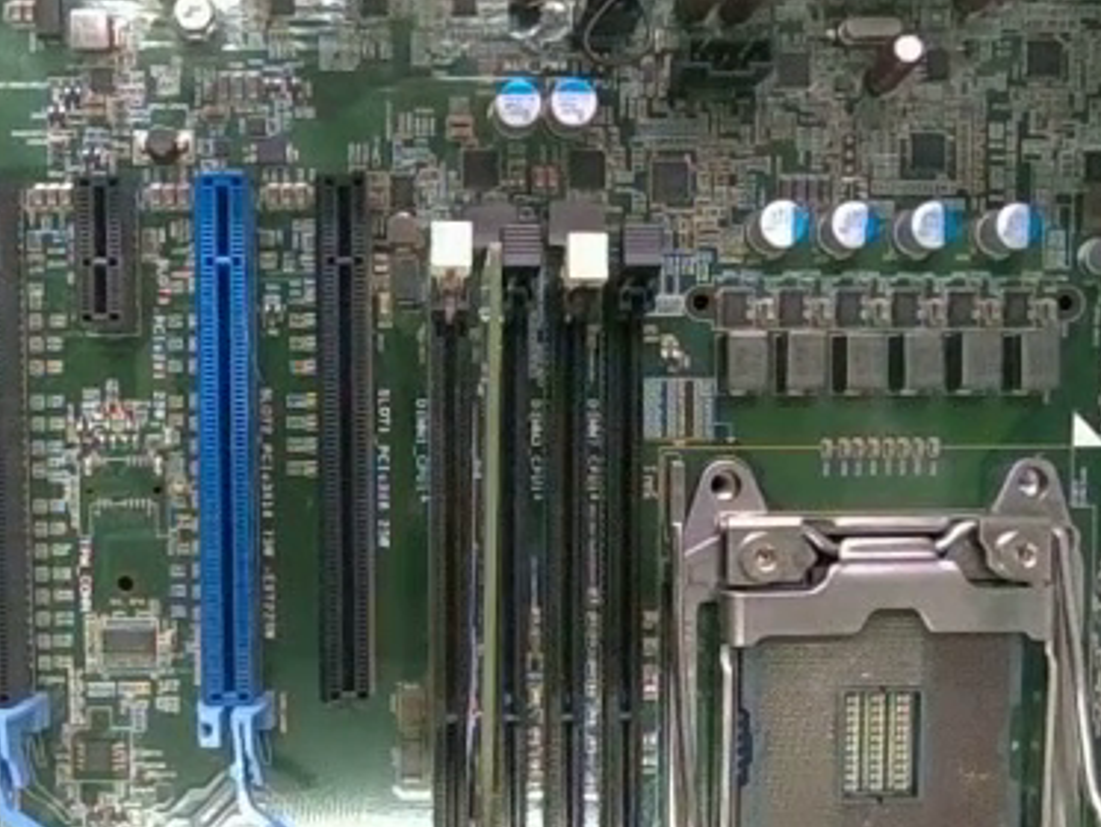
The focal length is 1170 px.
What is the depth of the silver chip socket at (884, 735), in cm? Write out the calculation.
Real size ~ 7.9 cm
Endpoints: (665, 735), (1090, 735)
Size in the image = 1090 - 665 = 425 px
Depth = focal length * real size / size in the image = 1170 * 7.9 / 425 = 21.7 cm
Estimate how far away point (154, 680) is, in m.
0.209
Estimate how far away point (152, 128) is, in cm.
20.1
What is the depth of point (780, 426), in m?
0.209
